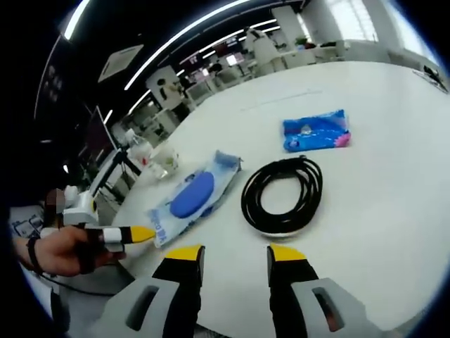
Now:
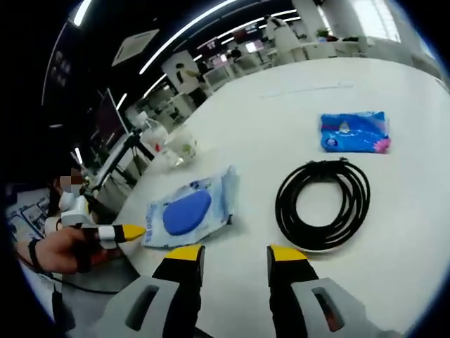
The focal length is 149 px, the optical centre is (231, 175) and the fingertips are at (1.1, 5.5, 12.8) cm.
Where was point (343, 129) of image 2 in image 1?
[305, 131]
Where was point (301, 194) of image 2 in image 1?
[265, 190]
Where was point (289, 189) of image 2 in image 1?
[252, 188]
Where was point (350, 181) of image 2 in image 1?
[308, 174]
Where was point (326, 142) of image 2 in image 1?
[289, 144]
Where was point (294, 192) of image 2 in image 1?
[258, 189]
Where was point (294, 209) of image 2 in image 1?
[258, 203]
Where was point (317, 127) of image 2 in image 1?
[279, 132]
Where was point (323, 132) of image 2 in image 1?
[286, 136]
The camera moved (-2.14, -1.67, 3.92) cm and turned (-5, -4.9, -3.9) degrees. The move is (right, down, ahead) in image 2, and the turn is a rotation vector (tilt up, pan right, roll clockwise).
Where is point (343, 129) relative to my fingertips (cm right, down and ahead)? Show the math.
In image 1: (305, 131)
Lens distortion: too large to triangulate
Depth ≈ 19.0 cm
Right of the camera ≈ 18.7 cm
Down from the camera ≈ -7.7 cm
Offset = (right, down, depth) − fingertips = (18.7, -7.7, 19.0) − (1.1, 5.5, 12.8) = (17.6, -13.2, 6.2) cm
Between the fingers? no
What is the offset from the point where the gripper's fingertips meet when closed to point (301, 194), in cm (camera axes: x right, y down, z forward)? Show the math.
In image 1: (265, 190)
Lens distortion: too large to triangulate
Depth ≈ 17.4 cm
Right of the camera ≈ 8.8 cm
Down from the camera ≈ 2.4 cm
Offset = (right, down, depth) − fingertips = (8.8, 2.4, 17.4) − (1.1, 5.5, 12.8) = (7.7, -3.1, 4.6) cm
Between the fingers? no
